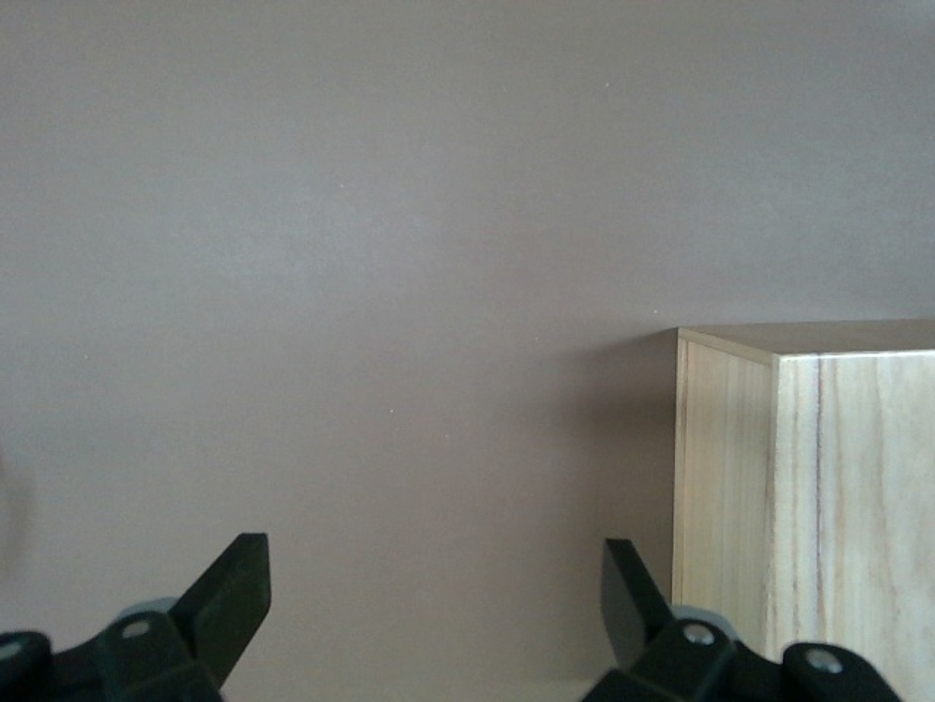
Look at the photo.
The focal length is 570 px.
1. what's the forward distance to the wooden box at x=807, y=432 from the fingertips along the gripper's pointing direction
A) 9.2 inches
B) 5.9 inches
A)
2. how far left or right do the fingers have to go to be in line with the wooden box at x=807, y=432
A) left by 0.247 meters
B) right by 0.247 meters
B)
